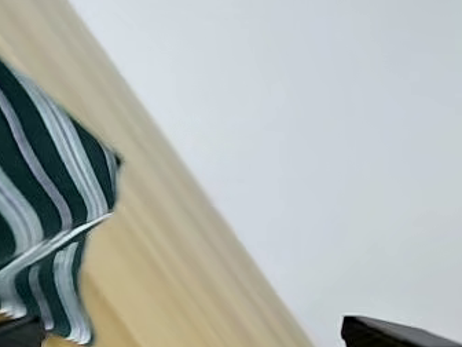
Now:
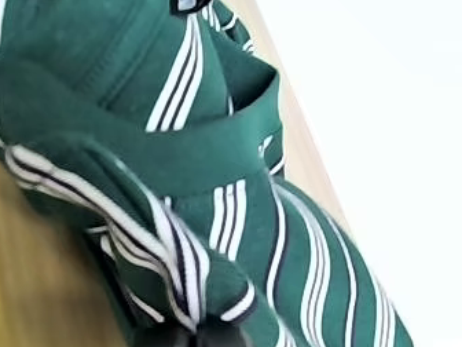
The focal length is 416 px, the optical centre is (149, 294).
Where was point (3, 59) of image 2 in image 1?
out of view
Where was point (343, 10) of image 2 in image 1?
out of view
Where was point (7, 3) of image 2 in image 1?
out of view
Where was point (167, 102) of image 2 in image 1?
out of view
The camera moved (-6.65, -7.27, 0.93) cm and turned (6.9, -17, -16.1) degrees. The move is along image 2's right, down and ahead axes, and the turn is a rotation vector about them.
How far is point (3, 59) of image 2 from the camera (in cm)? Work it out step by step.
Match in image 1: out of view, so can't triangulate
Estimated depth ≈ 13.8 cm
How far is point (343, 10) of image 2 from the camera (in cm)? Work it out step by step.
Match in image 1: out of view, so can't triangulate
Estimated depth ≈ 61.4 cm
